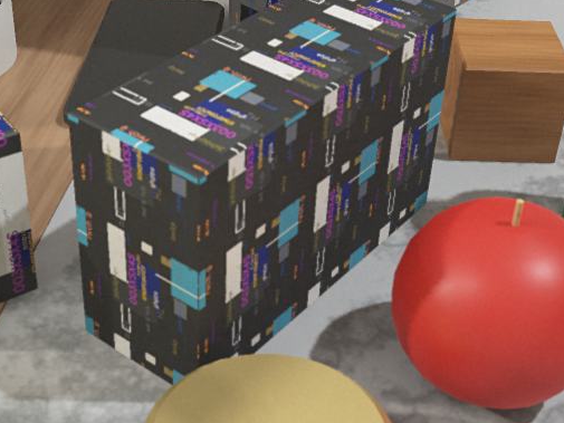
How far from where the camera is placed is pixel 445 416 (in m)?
0.405

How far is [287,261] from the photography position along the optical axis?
417 millimetres

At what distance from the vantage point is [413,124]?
1.518 ft

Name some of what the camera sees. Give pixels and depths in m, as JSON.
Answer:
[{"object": "block", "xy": [505, 92], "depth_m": 0.521}]

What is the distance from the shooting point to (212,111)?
0.375 metres

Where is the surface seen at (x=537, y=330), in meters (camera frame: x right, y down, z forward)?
(0.087, 0.041, 0.365)

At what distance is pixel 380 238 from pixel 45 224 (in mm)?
152

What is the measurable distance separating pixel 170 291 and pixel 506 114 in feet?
0.735

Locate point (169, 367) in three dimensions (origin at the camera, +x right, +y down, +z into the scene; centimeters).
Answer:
(-4.3, 5.9, 40.6)

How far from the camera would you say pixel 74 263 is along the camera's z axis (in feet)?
1.530

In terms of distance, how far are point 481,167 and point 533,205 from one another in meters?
0.146

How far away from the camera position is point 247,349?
16.54 inches

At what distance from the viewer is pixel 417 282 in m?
0.383

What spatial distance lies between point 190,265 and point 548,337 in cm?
12.5

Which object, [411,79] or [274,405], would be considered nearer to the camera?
[274,405]

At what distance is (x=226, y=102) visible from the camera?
380mm
